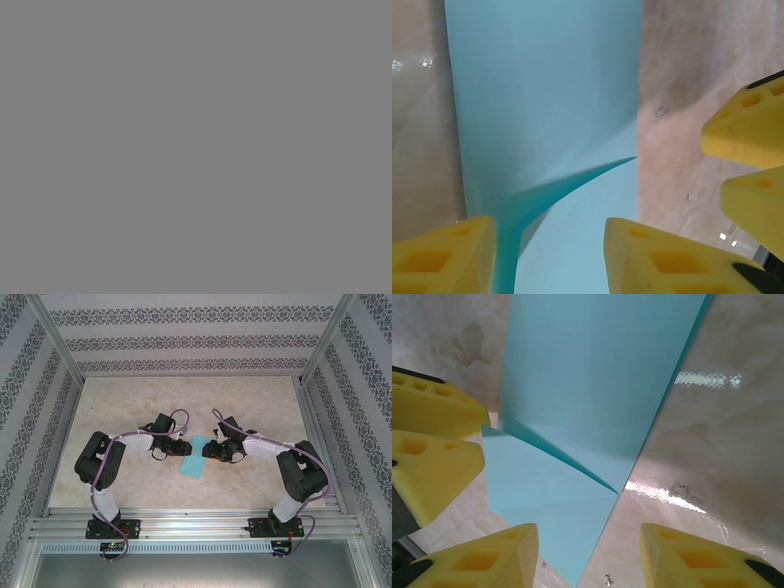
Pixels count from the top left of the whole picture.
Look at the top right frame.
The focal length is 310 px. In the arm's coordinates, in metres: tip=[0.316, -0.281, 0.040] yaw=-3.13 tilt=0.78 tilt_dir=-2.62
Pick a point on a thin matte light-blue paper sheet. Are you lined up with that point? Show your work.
Thin matte light-blue paper sheet: pixel (545, 48)
Going straight down, the gripper lands at: (506, 207)
Offset right in the image ≈ 0.017 m
Offset up in the image ≈ 0.059 m
Image right, in the arm's axes = (cos(yaw), sin(yaw)) = (cos(-3.13), sin(-3.13)) = (-1.000, -0.012)
Image up, in the arm's axes = (-sin(yaw), cos(yaw)) = (0.012, -1.000)
Move = offset right · image right + offset up · image up = 0.017 · (-1.000, -0.012) + 0.059 · (0.012, -1.000) = (-0.016, -0.059) m
Goal = tip + move = (0.316, -0.281) + (-0.016, -0.059) = (0.300, -0.340) m
Distance to move = √((-0.016)² + (-0.059)²) = 0.061 m
Lined up (within 0.02 m)? 0.061 ≥ 0.02, so no
